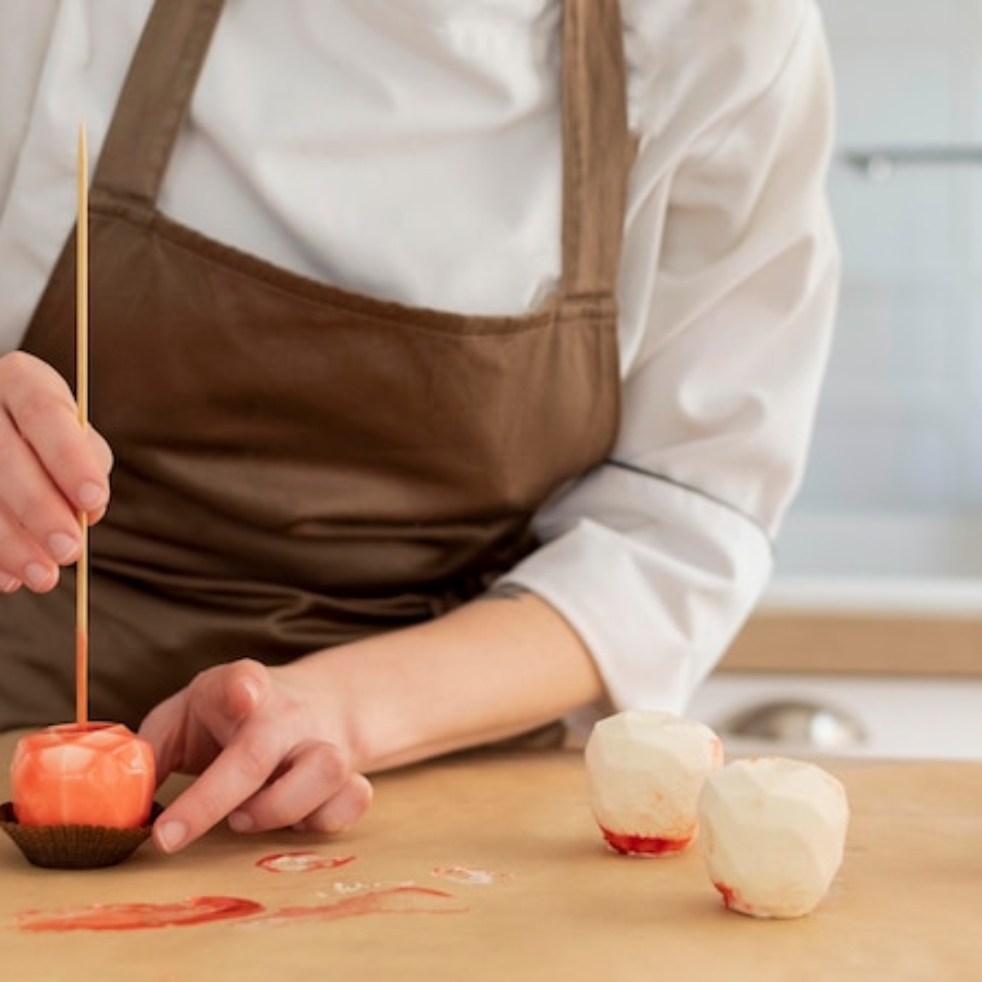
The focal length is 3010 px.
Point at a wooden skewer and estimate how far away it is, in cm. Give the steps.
Location: (82, 417)
Endpoints: (82, 123), (82, 724)
Apparent size = 724 − 123 = 601 px
Real size ≈ 24.5 cm
Distance = focal length × real size / apparent size = 3010 × 24.5 / 601 = 122.7 cm
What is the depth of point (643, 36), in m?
1.532
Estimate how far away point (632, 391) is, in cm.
158.5
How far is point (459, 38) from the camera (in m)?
1.505
